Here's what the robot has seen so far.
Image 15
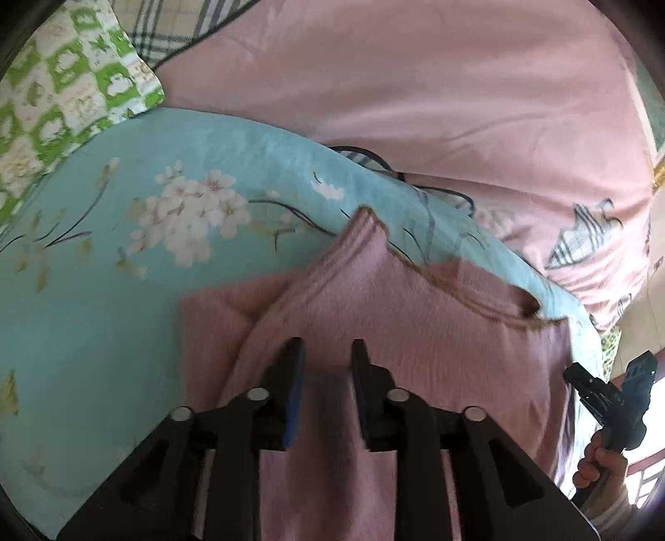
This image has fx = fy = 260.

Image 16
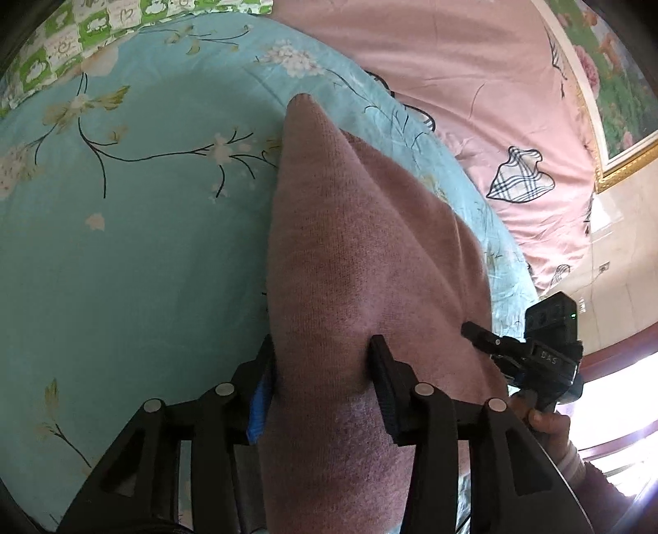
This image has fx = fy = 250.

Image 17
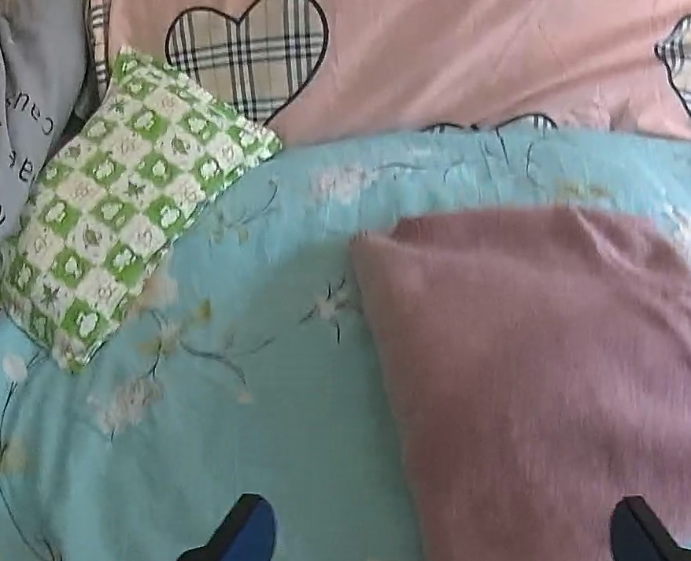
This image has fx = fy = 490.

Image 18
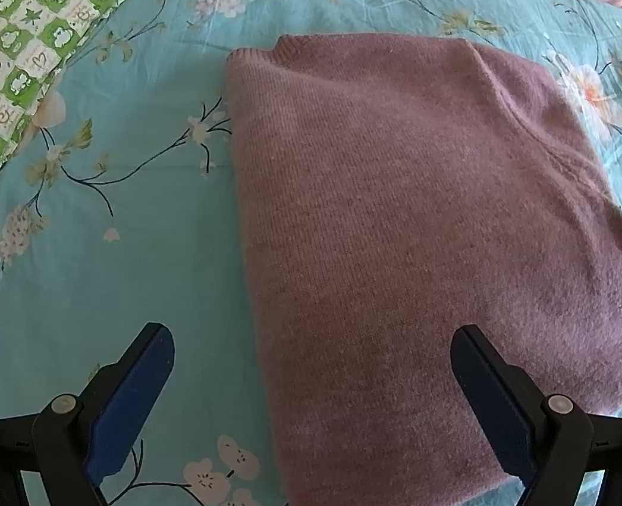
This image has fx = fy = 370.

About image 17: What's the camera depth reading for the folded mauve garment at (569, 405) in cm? Around 21.7 centimeters.
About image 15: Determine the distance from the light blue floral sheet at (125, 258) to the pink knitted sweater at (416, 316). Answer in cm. Around 17.2 centimeters.
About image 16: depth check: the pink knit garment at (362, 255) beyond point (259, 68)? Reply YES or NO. NO.
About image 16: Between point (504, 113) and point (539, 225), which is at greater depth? Point (539, 225).
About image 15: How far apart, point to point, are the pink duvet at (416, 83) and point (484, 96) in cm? Around 6.2 centimeters.
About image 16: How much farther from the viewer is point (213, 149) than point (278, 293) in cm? Around 4.4 centimeters.
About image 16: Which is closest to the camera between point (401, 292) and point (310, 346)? Point (310, 346).
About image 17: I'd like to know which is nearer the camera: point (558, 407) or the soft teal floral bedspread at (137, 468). Point (558, 407).
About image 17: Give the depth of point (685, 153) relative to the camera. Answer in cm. Around 48.5 centimeters.
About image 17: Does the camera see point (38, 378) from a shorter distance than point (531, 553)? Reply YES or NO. NO.
